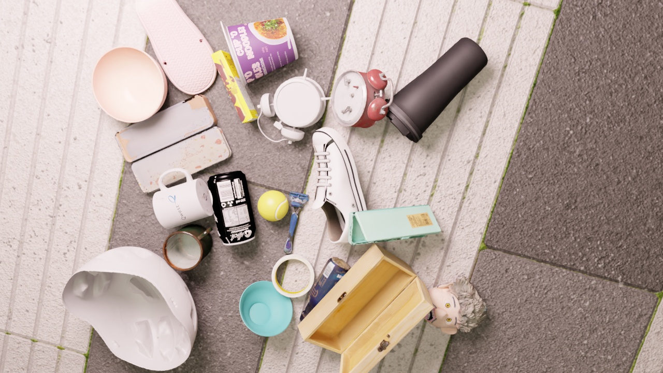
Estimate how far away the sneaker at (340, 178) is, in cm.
96.5
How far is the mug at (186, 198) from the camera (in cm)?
100.3
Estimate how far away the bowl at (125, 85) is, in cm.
97.9
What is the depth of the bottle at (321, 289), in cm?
103.6
